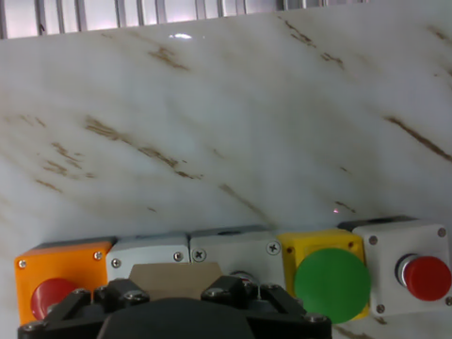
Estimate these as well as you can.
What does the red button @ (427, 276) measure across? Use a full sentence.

The estimated width of the red button @ (427, 276) is 35 mm.

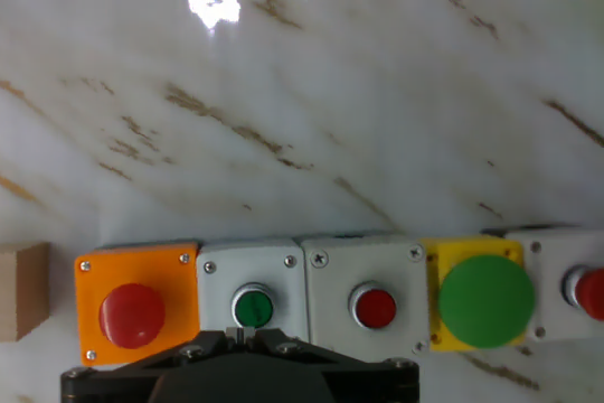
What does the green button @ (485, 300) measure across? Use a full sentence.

The estimated width of the green button @ (485, 300) is 62 mm.

